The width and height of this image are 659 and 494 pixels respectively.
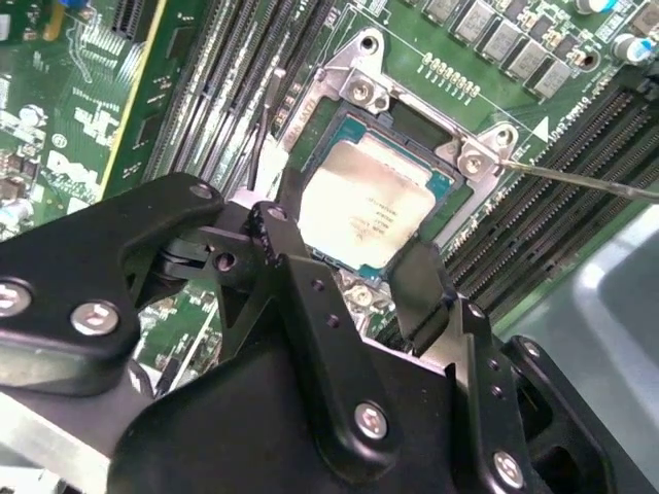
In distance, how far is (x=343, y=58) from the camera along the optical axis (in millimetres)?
132

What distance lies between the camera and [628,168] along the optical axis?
14.2cm

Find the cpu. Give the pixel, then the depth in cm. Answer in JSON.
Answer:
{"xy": [373, 212], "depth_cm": 15.1}

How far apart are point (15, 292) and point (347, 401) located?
0.053 metres

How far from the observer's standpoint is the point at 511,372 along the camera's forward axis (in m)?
0.097

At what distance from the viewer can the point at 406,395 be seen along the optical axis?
0.271 ft

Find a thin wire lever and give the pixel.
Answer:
(582, 181)

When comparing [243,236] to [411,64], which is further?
[411,64]

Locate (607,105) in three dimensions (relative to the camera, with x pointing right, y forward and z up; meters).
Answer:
(0.090, 0.131, 0.045)

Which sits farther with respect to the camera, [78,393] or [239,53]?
[239,53]

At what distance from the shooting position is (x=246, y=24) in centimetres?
12.8

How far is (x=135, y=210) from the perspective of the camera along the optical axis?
89mm

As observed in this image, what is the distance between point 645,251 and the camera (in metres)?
0.150

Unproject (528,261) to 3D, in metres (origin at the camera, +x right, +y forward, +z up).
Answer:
(0.082, 0.165, -0.007)

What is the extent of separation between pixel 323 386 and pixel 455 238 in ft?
0.370

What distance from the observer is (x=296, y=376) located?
0.074 m

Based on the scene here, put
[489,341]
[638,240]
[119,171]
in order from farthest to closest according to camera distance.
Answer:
[638,240] > [119,171] > [489,341]

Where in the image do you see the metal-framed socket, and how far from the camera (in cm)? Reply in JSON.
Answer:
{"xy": [362, 78], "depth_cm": 13.0}

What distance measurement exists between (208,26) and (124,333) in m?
0.107

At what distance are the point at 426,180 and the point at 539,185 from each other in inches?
1.68
